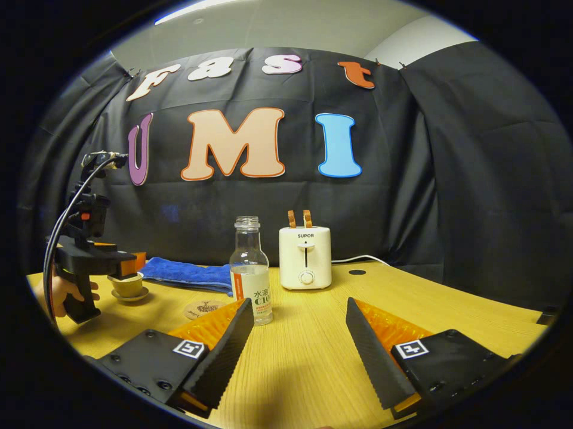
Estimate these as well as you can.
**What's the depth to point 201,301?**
In camera coordinates, point 201,301 has a depth of 35.6 centimetres.

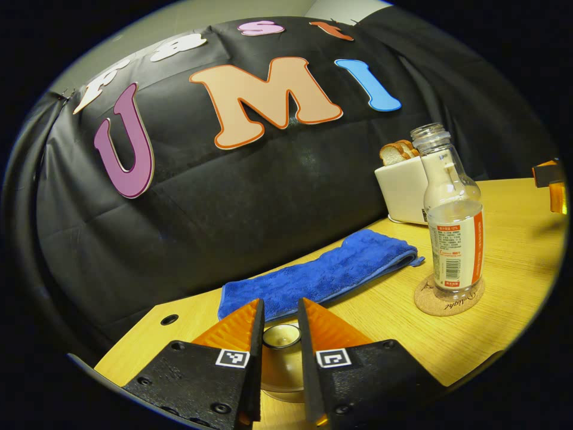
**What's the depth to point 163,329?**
In camera coordinates, point 163,329 has a depth of 26.1 centimetres.

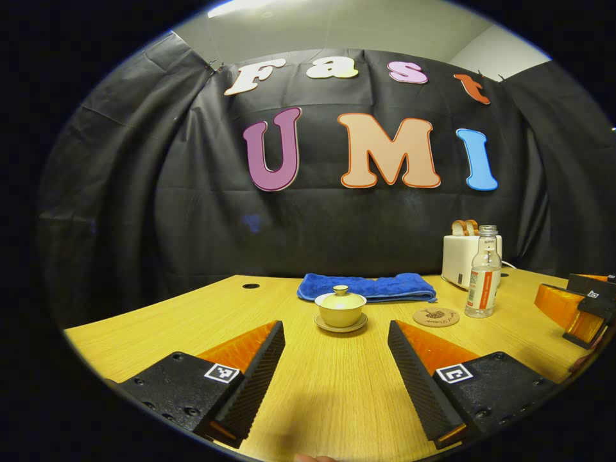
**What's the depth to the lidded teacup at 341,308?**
In camera coordinates, the lidded teacup at 341,308 has a depth of 27.4 centimetres.

